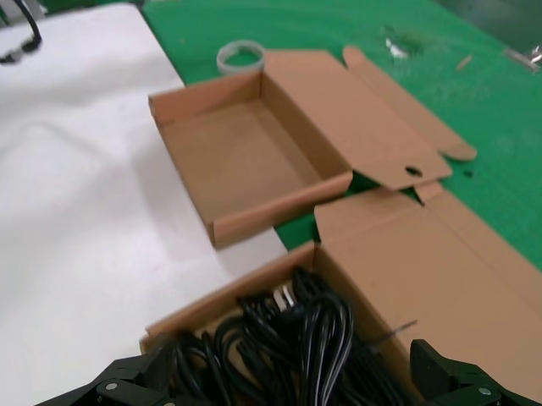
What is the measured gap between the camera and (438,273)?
352mm

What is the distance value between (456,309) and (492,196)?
20.1cm

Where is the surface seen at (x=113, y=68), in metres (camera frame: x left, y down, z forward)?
(0.292, -0.250, 0.601)

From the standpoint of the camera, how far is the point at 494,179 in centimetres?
45.8

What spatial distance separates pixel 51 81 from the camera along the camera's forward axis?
0.580m

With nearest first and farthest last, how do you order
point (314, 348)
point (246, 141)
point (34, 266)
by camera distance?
1. point (314, 348)
2. point (34, 266)
3. point (246, 141)

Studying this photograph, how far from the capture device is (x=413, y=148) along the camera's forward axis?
0.477m

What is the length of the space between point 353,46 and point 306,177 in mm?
345

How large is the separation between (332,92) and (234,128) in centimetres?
16.4

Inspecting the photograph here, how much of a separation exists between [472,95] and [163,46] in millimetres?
575

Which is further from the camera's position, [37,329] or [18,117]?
[18,117]

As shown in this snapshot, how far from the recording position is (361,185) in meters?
0.446

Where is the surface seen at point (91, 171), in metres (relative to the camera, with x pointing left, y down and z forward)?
(0.253, -0.048, 0.462)

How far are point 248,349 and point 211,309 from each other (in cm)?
5.1

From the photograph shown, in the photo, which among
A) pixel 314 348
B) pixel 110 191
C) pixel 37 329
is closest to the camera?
pixel 314 348

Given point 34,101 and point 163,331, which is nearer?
point 163,331

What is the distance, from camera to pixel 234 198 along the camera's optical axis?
43.5 centimetres

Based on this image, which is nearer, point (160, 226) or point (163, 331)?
point (163, 331)

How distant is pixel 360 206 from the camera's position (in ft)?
1.297

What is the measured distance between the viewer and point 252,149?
48.6 centimetres

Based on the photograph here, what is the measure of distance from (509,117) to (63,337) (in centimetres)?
68.3

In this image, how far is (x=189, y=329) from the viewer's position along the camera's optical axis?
31.8 cm

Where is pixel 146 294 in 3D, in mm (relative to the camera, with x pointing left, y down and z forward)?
(138, 98, 362)
